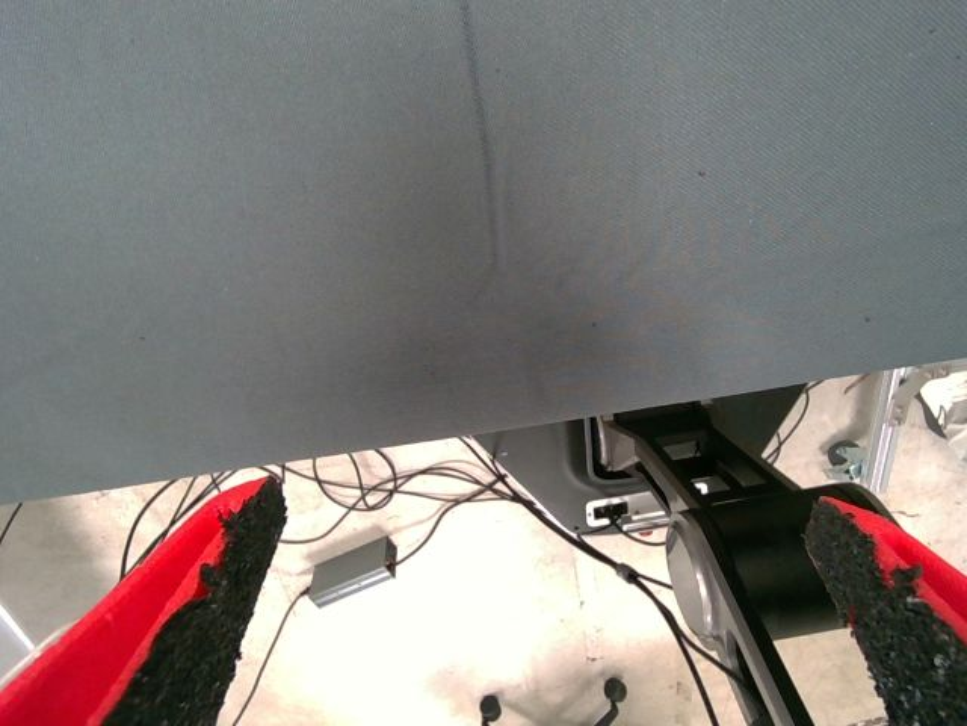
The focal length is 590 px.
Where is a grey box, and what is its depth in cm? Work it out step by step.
Location: (360, 567)
Edges: (310, 589), (394, 554)
Size in the image = √((394 - 310)² + (589 - 554)²) = 91 px
Actual size ≈ 22.5 cm
Distance from the camera = focal length × actual size / size in the image = 590 × 22.5 / 91 = 145.9 cm
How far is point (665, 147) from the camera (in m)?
0.190
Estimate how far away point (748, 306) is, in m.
0.220
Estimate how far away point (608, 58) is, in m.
0.176
